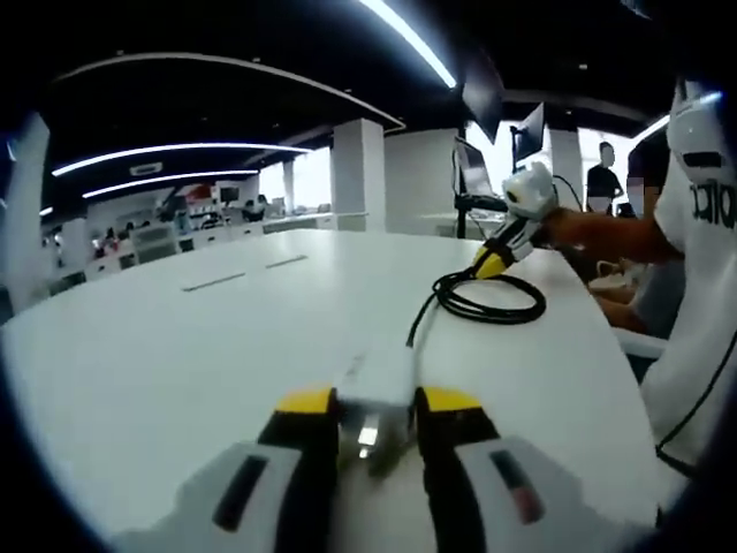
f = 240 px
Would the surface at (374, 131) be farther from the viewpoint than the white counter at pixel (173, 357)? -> yes
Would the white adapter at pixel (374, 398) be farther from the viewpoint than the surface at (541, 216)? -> no
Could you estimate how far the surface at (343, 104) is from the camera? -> 352.8 cm
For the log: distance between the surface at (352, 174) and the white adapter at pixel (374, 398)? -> 478.9 cm
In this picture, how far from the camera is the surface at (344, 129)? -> 426.3 cm
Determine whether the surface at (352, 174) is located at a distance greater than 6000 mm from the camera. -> no
